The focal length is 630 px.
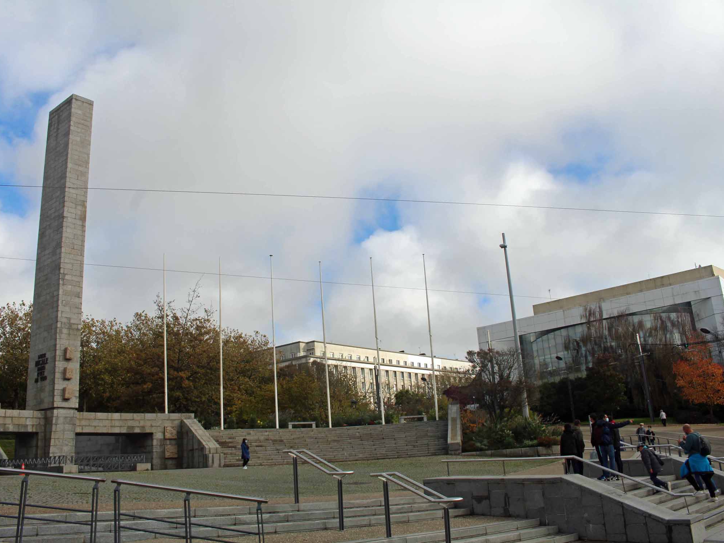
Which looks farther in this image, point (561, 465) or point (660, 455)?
point (561, 465)

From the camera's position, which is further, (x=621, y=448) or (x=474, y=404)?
(x=474, y=404)

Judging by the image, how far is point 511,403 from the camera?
30.6 m

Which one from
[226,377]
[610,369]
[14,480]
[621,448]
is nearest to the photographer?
[14,480]

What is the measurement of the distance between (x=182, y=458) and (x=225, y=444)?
1950 millimetres

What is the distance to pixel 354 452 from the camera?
27984mm

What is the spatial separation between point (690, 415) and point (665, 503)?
143ft

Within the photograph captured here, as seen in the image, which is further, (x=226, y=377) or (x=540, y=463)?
(x=226, y=377)

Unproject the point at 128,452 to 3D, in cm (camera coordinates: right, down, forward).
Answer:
(-1068, 828, 2837)

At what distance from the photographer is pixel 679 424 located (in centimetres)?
4644

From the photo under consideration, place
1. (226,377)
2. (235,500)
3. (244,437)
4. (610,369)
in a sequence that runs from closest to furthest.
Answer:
(235,500) < (244,437) < (226,377) < (610,369)

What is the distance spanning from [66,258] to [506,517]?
21.6 m

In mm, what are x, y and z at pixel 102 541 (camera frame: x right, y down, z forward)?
(-3418, 3556, 8181)

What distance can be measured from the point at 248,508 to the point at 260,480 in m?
7.16

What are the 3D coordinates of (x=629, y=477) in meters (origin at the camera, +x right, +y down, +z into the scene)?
(4.76, 3.67, 11.31)

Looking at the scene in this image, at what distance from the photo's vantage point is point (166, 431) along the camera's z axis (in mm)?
27303

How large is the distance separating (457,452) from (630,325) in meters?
43.2

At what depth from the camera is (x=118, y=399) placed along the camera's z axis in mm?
41531

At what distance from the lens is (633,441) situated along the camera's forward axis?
3065 centimetres

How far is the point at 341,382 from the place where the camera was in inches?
2224

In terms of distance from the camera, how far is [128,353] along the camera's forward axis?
40189mm

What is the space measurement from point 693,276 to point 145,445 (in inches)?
2575

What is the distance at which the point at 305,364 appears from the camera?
2954 inches
